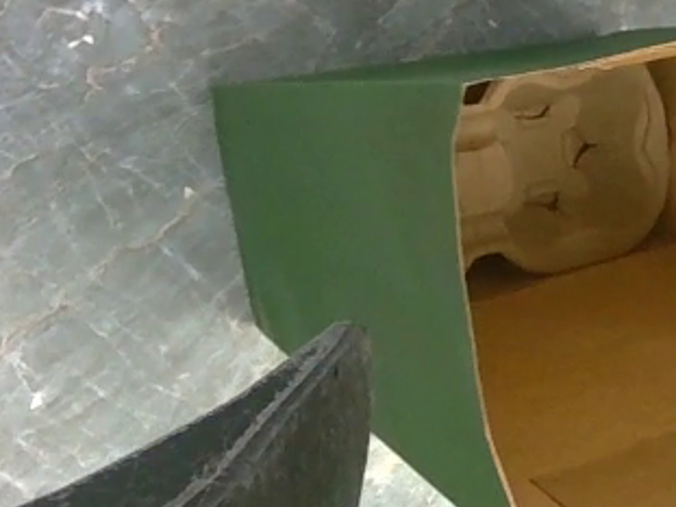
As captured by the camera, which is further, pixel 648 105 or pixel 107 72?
pixel 648 105

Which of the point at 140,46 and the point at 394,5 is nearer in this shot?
the point at 140,46

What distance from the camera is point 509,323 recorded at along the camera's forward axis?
1.311 feet

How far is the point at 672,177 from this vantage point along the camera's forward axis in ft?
1.53

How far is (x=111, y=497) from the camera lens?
0.09m

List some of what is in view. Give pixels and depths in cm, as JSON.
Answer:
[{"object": "brown pulp carrier", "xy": [564, 166], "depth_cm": 46.3}]

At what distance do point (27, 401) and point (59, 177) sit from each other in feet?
0.31

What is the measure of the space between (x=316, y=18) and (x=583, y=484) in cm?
27.3

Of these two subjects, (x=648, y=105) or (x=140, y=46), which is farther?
(x=648, y=105)

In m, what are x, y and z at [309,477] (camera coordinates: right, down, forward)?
(-0.003, 0.026, 0.114)

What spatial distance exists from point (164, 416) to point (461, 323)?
0.27m

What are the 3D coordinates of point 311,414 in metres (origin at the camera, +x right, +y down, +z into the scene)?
(-0.002, 0.019, 0.115)

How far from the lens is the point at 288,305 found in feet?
1.22

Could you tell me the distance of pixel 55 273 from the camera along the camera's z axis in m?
0.43

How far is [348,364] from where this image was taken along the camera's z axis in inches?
5.31

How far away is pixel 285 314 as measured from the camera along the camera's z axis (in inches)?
15.05

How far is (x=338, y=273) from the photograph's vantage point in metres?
0.30
